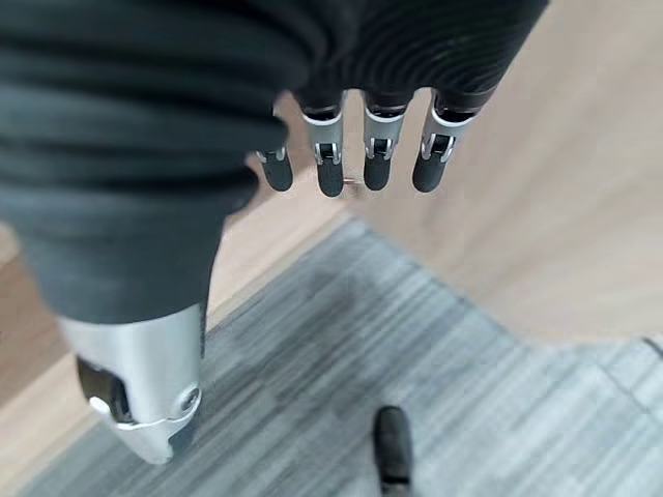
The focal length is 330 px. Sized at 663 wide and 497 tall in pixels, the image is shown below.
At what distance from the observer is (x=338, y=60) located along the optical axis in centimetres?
7.3

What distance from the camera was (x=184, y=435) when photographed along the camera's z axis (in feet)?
0.350

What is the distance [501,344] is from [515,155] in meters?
0.425

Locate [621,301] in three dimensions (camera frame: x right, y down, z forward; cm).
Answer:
(31.3, 4.0, 33.6)

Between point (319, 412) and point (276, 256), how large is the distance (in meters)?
0.291

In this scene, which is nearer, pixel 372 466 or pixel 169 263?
pixel 169 263

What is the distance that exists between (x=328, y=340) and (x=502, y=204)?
15.05 inches

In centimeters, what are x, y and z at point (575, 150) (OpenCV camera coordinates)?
(19.5, -8.5, 24.6)

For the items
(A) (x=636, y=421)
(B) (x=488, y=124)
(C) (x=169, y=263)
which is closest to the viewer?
(C) (x=169, y=263)

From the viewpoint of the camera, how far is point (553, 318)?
44.8 cm

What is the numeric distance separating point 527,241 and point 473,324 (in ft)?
0.946

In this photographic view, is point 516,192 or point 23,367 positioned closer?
point 516,192

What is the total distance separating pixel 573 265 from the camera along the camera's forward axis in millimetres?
342

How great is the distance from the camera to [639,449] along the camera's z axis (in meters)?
0.540

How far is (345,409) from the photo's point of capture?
583 millimetres

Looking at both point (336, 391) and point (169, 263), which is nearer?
point (169, 263)

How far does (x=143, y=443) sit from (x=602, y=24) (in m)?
0.293

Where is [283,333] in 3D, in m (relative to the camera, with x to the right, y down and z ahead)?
(-0.063, 0.135, 0.623)

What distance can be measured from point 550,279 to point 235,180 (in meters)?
0.433

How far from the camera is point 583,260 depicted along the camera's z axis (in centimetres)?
32.7

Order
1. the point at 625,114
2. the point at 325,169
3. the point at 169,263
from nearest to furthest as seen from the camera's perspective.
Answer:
the point at 169,263
the point at 325,169
the point at 625,114

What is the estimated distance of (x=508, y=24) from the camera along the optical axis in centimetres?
6.6

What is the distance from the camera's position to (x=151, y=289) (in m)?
0.065
